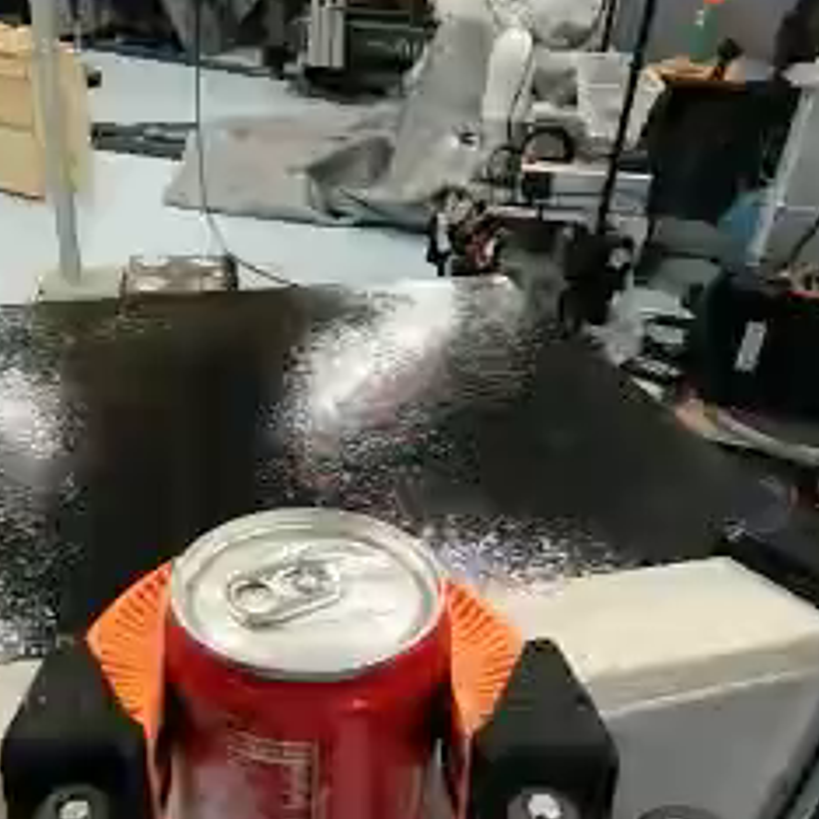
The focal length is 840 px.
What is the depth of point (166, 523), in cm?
36.9
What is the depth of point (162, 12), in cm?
714.4
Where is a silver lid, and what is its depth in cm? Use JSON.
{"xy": [302, 589], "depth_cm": 16.7}
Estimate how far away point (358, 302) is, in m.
0.584
